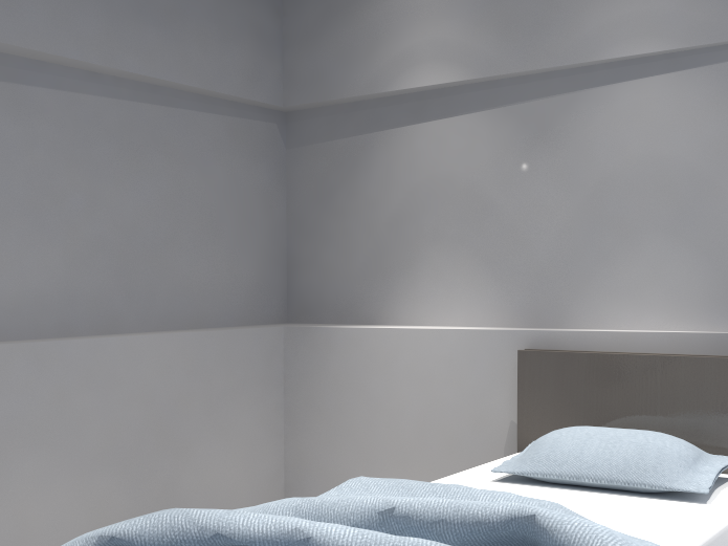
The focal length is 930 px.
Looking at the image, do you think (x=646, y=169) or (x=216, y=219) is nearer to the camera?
(x=646, y=169)

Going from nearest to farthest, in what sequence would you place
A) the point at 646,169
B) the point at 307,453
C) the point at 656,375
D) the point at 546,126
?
the point at 656,375
the point at 646,169
the point at 546,126
the point at 307,453

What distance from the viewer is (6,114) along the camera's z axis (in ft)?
11.7

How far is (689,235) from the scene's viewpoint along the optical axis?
357cm

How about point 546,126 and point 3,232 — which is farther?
point 546,126

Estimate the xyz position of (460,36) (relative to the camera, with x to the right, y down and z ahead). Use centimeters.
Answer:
(43, -106, 411)

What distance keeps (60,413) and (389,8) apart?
2.31m

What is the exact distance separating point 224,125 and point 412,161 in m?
0.93

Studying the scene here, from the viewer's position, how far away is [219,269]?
14.6 ft

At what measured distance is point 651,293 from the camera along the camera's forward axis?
367cm

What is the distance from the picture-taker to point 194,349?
4066 mm

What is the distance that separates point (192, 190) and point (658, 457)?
7.90 ft

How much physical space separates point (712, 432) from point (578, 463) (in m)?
0.60

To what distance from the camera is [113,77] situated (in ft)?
13.0

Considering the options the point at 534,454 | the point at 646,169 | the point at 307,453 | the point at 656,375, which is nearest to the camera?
the point at 534,454

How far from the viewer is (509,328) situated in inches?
157

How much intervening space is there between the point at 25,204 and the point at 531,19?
220 centimetres

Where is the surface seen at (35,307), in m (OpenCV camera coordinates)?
(-1.28, 0.13, 3.67)

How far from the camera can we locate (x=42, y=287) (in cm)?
370

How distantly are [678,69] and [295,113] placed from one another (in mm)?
1999

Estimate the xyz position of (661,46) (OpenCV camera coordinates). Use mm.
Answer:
(1170, -890, 3583)

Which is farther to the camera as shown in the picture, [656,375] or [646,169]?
[646,169]

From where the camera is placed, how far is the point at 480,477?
325 cm
